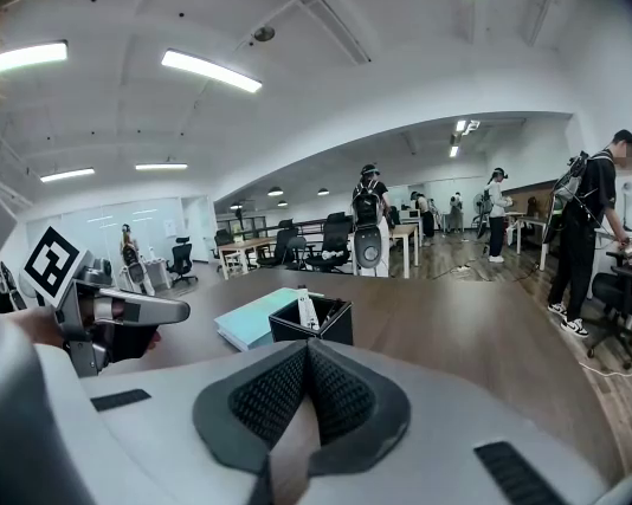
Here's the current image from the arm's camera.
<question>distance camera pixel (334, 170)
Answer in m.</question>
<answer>Around 4.849m.</answer>
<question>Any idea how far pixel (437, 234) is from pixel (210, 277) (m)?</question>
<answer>Around 6.548m, point to point.</answer>
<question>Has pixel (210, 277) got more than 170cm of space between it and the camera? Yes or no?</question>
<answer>yes</answer>
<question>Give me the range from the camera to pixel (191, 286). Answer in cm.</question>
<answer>I'd say 341.4cm.</answer>
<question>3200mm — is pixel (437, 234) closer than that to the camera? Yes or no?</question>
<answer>no</answer>
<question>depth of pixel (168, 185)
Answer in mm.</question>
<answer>Looks like 3980mm.</answer>
